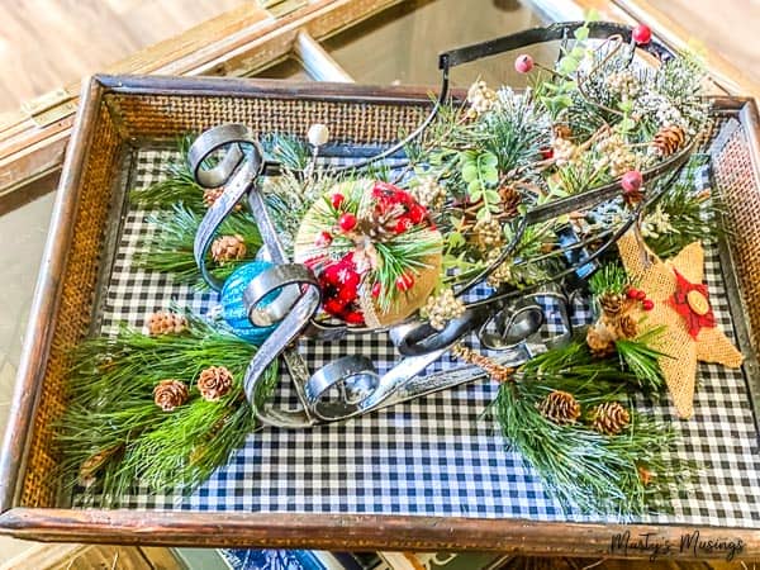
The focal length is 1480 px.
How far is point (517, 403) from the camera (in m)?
1.079
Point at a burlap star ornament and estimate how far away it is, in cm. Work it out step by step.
Pixel: (679, 316)
Edges: (632, 231), (693, 412)
Apparent size = sqrt((693 - 632)**2 + (412 - 231)**2) = 191 px
Physical size ~ 14.5 cm
Distance = focal length * physical size / apparent size = 1480 * 14.5 / 191 = 112.4 cm
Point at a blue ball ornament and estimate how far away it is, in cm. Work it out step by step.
Pixel: (240, 308)
Edges: (242, 265), (247, 341)
Apparent size = sqrt((247 - 242)**2 + (341 - 265)**2) = 76 px
Physical size ~ 5.5 cm
Distance = focal length * physical size / apparent size = 1480 * 5.5 / 76 = 107.1 cm
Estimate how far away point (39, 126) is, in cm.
122.1
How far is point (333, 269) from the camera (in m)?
0.981
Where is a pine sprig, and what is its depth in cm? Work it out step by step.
Pixel: (141, 421)
Edges: (62, 461), (275, 367)
Apparent size = sqrt((275 - 62)**2 + (461 - 367)**2) = 233 px
Physical size ~ 16.5 cm
Distance = focal length * physical size / apparent size = 1480 * 16.5 / 233 = 104.8 cm
